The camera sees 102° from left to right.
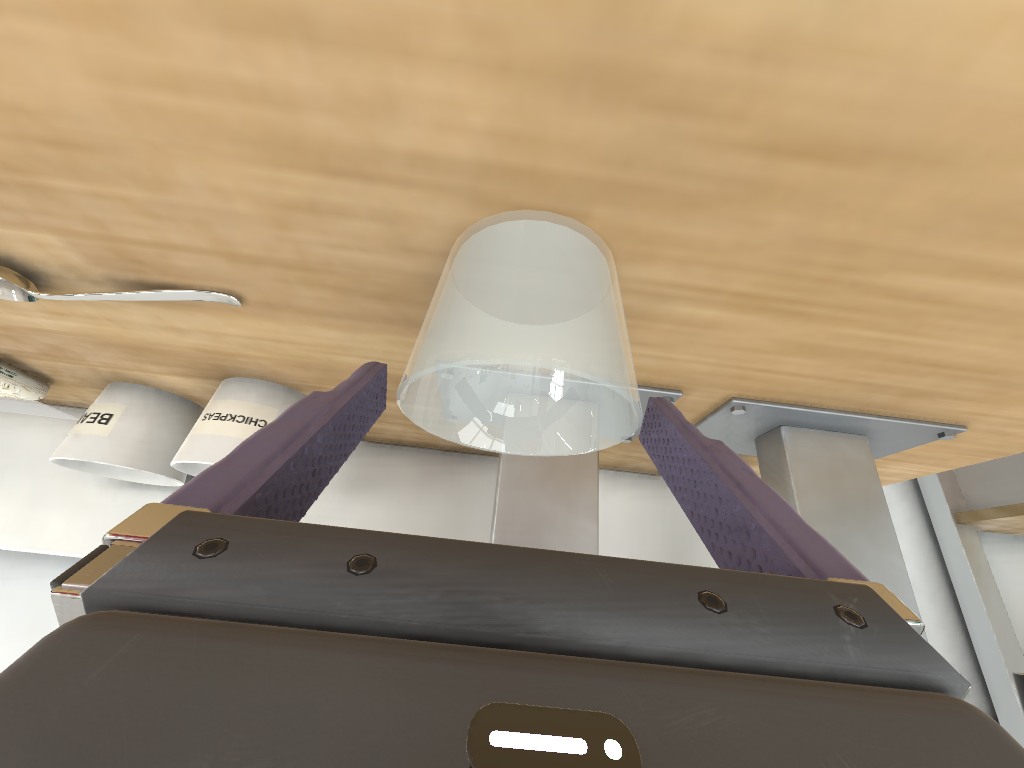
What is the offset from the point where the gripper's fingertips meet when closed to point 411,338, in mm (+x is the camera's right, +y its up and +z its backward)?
(-76, 42, -95)

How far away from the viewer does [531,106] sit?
150 mm

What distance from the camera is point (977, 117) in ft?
0.458

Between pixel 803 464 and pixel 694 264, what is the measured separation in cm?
24.0

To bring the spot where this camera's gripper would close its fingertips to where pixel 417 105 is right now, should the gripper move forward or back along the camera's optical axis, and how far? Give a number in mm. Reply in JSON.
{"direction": "back", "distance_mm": 55}

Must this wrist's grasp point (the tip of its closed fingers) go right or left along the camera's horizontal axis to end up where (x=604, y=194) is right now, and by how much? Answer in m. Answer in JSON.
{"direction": "right", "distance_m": 0.038}

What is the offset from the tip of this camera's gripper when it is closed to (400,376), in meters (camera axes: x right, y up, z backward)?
(-0.099, 0.016, -0.154)

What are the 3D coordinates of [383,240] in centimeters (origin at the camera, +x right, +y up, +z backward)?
(-6.7, 7.5, -21.7)

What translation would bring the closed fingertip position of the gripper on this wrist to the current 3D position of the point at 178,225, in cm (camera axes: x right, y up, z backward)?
(-18.0, 9.4, -1.3)

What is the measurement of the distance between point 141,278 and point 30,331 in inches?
7.46

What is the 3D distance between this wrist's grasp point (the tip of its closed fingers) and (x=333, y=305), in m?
0.150

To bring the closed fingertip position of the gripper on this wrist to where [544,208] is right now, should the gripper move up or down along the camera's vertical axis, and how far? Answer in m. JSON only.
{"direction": "up", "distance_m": 0.089}

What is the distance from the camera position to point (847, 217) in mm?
179

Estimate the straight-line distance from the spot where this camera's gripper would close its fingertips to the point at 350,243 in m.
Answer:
0.122

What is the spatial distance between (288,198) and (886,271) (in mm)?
292

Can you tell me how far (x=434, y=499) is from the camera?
20.39 inches

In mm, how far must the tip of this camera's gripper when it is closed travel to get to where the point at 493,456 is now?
352

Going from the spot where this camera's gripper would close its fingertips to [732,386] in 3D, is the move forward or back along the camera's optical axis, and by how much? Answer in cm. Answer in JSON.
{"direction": "forward", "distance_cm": 11.4}

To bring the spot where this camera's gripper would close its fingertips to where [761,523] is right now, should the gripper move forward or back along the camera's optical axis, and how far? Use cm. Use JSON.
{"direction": "back", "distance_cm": 9.4}

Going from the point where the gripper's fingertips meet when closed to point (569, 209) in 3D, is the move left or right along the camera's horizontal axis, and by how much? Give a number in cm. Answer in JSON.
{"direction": "right", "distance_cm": 2.4}
